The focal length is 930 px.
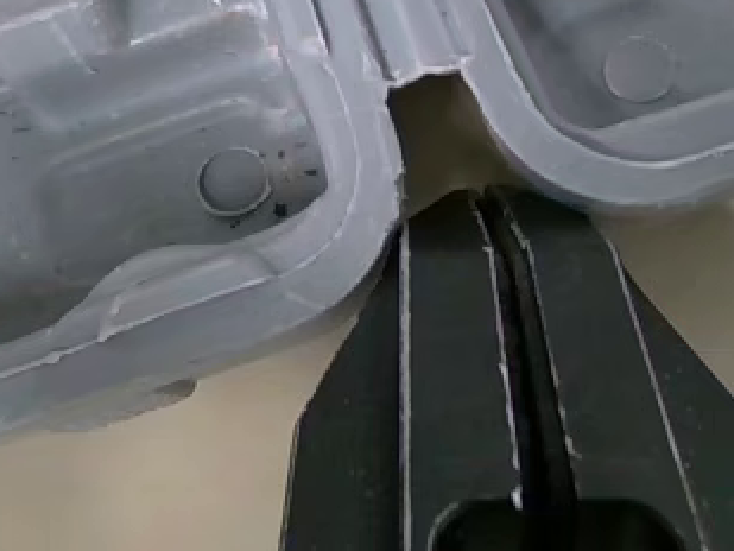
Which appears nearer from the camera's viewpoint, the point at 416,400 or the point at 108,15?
the point at 416,400

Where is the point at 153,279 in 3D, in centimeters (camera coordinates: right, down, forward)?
(-1.8, 0.0, 8.0)

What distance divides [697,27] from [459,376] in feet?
0.18

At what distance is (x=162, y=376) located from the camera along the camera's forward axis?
80mm

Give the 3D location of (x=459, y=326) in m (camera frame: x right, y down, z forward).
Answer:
(0.007, 0.004, 0.072)

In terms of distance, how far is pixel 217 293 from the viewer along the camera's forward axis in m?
0.08

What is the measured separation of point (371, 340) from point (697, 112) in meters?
0.04

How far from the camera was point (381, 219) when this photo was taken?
80 mm

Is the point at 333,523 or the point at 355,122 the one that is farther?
the point at 355,122

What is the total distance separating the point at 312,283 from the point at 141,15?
3.4 centimetres

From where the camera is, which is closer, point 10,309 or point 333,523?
point 333,523

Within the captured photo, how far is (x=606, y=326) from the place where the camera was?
71 millimetres

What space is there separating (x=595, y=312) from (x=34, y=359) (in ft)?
0.15

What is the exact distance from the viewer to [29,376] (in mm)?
80

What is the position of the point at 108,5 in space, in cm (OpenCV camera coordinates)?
(-2.6, -2.6, 8.9)

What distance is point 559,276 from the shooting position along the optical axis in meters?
0.08

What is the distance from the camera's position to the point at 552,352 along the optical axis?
6.8 centimetres

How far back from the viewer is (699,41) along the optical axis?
97mm

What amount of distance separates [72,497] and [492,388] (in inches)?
2.26

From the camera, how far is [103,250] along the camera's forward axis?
9.9 cm

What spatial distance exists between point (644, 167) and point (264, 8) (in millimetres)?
39
